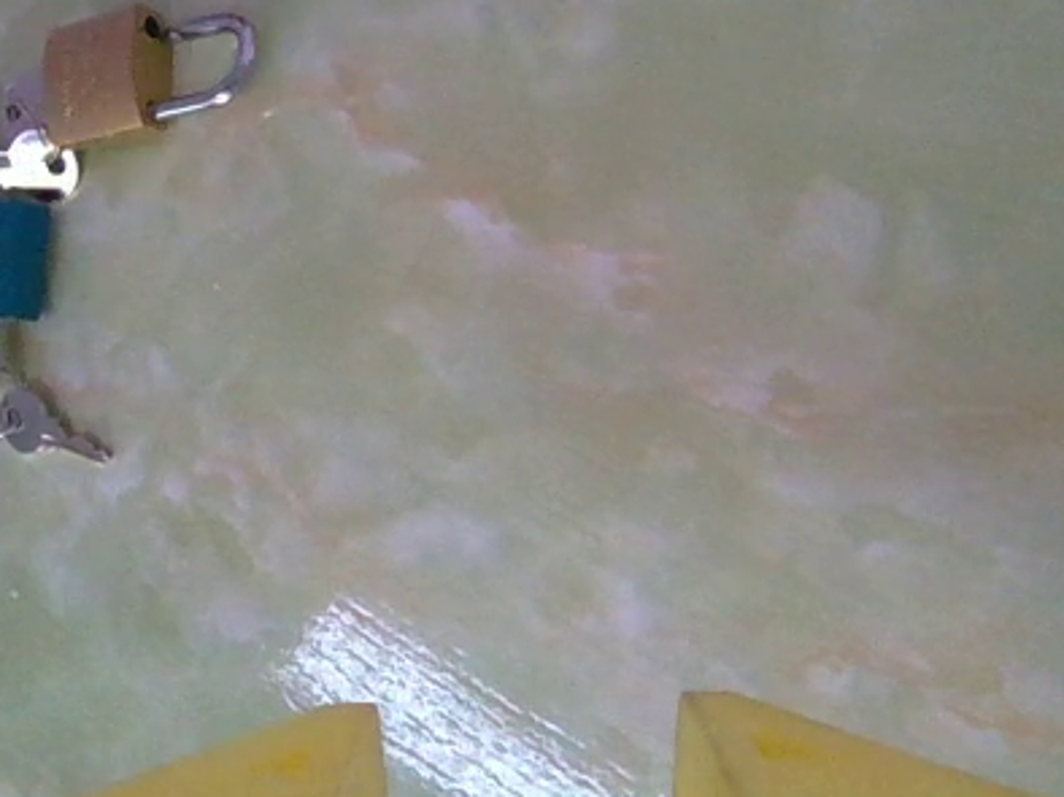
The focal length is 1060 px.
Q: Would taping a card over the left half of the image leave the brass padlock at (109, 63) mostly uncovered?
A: no
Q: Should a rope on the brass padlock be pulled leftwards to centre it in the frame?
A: no
